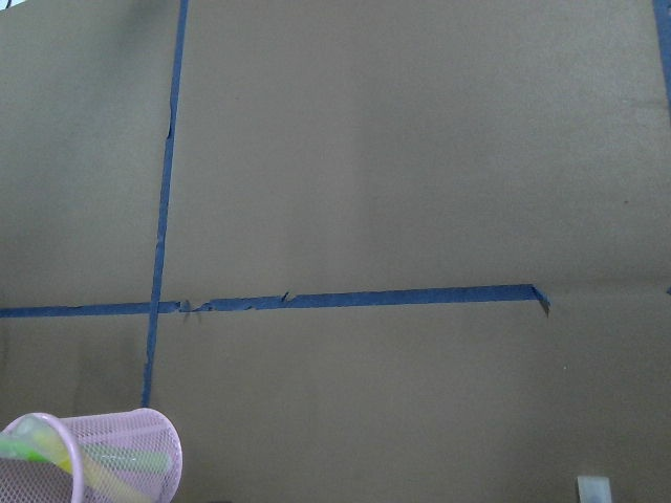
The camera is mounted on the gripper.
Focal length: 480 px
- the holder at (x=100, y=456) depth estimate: 13 inches
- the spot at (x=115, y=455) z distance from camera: 13 inches
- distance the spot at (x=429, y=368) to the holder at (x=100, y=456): 9 inches
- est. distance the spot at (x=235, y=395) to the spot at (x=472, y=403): 7 inches
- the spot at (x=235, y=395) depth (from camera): 15 inches
